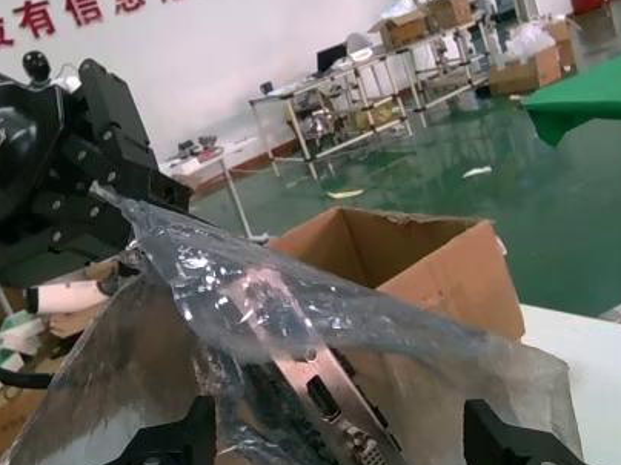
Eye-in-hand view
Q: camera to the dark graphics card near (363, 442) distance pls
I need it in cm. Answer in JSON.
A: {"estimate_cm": 18.5}
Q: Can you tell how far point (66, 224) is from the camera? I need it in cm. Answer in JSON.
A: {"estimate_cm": 28.4}
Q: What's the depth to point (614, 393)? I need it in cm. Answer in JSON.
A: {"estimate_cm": 63.3}
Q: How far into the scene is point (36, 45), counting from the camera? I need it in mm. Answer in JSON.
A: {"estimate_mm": 4508}
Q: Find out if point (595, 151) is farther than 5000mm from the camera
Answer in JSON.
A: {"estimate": false}
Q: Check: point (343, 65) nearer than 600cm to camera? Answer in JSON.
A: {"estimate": true}
